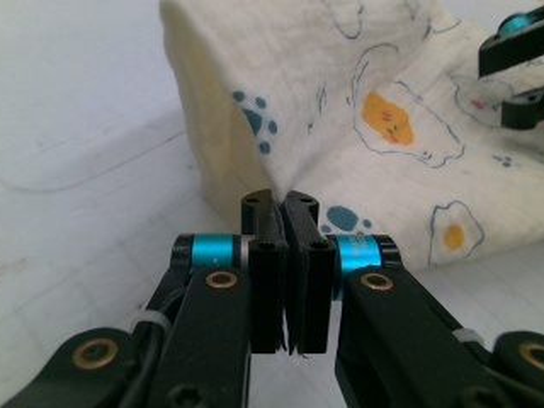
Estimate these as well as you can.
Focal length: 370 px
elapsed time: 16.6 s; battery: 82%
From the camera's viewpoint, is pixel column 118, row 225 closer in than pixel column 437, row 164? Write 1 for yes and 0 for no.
1

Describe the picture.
A black robotic gripper with blue metallic parts pinches a cream cloth printed with paw prints and egg-like drawings over a white surface, with part of another black gripper at the upper right.

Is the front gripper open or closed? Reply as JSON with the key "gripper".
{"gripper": "closed"}

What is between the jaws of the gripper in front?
The edge of a cream printed cloth

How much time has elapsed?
The elapsed time is 16.6 s.

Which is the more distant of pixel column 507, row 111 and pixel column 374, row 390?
pixel column 507, row 111

